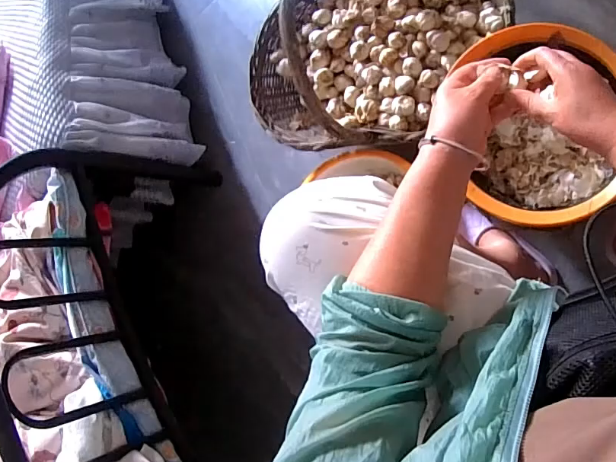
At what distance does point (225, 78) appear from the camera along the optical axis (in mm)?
1163

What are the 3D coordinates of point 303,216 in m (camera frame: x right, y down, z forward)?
(-0.005, -0.015, 0.472)

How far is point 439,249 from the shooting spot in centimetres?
39.8

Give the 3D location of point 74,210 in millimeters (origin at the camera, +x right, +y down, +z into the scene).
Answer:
(-406, -52, 731)

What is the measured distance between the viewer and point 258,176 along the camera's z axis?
1096 mm

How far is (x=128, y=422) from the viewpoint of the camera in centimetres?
59.1

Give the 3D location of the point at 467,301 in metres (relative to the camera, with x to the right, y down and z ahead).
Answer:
(0.153, 0.068, 0.428)

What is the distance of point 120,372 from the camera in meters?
0.64

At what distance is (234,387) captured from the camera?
3.512 feet

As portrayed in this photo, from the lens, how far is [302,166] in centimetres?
105.7

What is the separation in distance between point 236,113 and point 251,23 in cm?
24.3

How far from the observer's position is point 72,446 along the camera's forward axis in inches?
21.07

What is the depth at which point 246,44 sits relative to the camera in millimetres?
1129
